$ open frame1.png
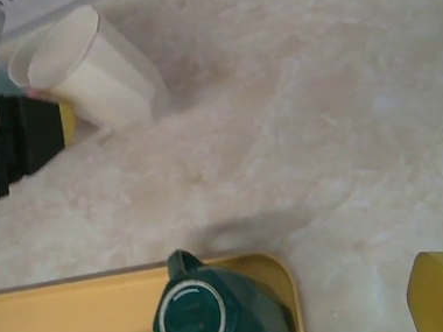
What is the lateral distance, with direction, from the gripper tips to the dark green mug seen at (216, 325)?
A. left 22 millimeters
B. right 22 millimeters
B.
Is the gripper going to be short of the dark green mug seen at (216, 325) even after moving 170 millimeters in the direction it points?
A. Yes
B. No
B.
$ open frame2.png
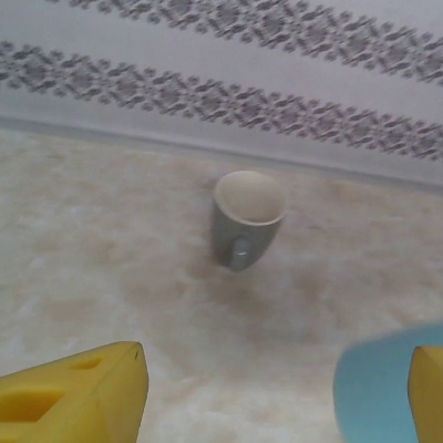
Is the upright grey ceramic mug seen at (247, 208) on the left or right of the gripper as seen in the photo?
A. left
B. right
A.
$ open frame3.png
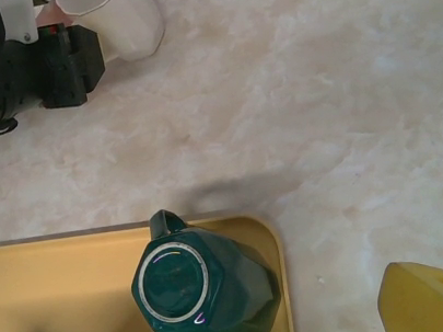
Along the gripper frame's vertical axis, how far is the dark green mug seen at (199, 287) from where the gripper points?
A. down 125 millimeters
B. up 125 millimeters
A.
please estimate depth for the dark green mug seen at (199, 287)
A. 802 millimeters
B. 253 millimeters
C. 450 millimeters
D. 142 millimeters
B.
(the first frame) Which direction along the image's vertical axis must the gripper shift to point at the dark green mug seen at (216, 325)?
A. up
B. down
B.
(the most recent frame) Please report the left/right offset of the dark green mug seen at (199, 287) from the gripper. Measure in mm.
Right 19 millimeters.
